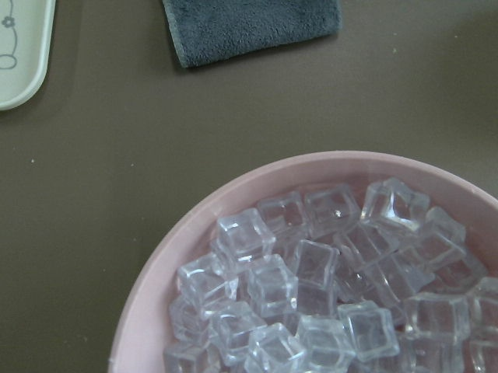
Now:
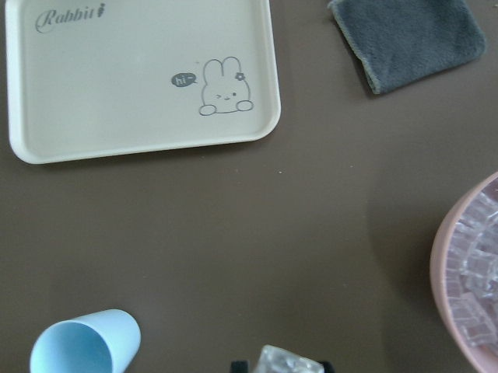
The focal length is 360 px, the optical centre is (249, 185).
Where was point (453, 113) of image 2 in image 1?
[286, 107]
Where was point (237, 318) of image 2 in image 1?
out of view
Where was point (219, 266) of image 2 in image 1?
out of view
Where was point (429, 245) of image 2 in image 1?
hidden
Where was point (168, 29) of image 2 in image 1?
out of view
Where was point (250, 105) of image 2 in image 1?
[13, 62]
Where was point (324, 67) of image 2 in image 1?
[123, 24]
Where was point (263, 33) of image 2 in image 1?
out of view
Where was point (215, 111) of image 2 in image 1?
out of view
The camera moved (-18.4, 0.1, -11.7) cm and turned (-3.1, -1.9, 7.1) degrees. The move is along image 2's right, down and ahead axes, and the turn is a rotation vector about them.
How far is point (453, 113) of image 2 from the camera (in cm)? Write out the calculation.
In image 1: (286, 107)
Lens distortion: small
Without the rotation = (286, 107) rotated by (3.1, 1.9, -7.1) degrees = (287, 81)
Disparity in x = 287 - 453 = -166 px
Pixels from centre = 287 - 249 = 38 px
Depth = (focal length * move right - pixels from centre * move ahead) / disparity = (360 * (-18.4) - 38 * (-11.7)) / (-166) = (-6624 - (-444.6)) / (-166) = -6179.4 / (-166) = 37.2 cm
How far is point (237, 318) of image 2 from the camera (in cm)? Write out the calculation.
In image 1: out of view, so can't triangulate
Estimated depth: about 37.4 cm
